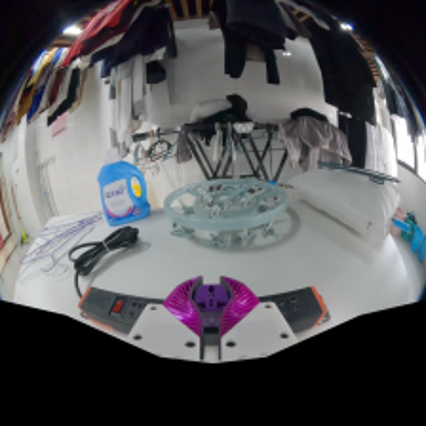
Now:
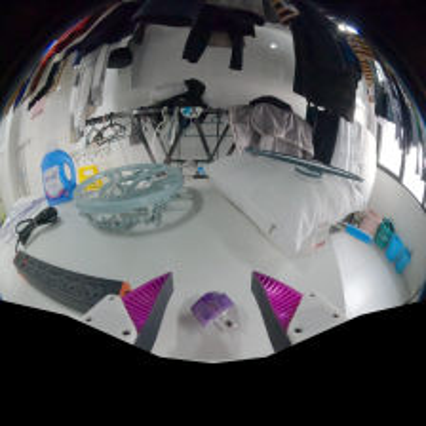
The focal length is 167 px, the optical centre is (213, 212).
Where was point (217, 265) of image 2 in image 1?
[341, 260]
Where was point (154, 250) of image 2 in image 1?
[291, 258]
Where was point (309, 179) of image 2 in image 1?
[378, 186]
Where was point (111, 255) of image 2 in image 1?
[251, 271]
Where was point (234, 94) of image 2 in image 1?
[270, 107]
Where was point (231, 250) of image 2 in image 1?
[342, 248]
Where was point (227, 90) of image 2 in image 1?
[262, 104]
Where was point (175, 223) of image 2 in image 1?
[289, 233]
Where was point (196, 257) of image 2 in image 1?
[325, 258]
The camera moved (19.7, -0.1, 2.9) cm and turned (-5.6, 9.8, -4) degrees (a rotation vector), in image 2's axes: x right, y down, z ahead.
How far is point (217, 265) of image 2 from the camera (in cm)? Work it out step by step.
Match in image 1: (341, 260)
Lens distortion: too large to triangulate
Depth by eye ≈ 26.5 cm
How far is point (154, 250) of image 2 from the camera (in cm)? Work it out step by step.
Match in image 1: (291, 258)
Lens distortion: too large to triangulate
Depth by eye ≈ 28.3 cm
